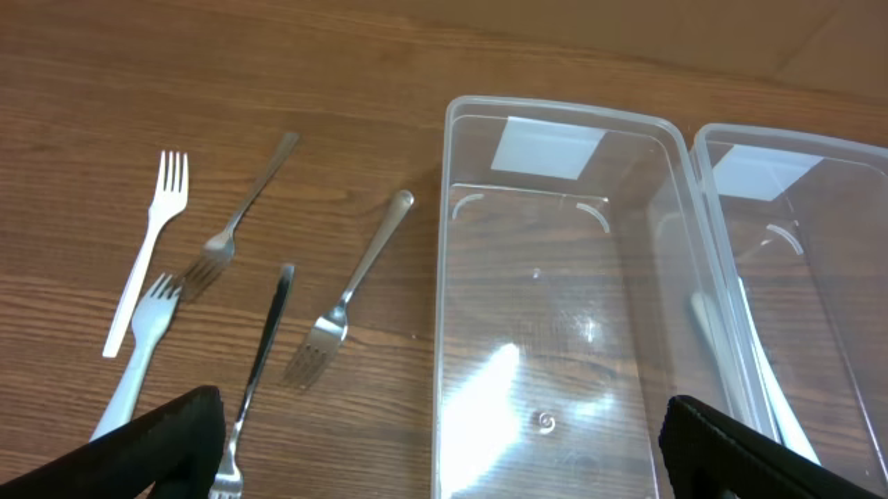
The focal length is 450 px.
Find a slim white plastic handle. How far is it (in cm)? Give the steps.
Pixel: (140, 268)
Edge pixels: (109, 356), (156, 222)
Apparent size = sqrt((156 - 109)^2 + (356 - 222)^2) = 142 px
Actual size ≈ 10.9 cm
Distance from the camera = focal length * actual size / apparent size = 450 * 10.9 / 142 = 34.5 cm
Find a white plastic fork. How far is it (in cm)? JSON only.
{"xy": [171, 191], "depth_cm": 37.9}
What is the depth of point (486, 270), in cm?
38.4
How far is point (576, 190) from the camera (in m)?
0.426
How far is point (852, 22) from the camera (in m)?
0.479
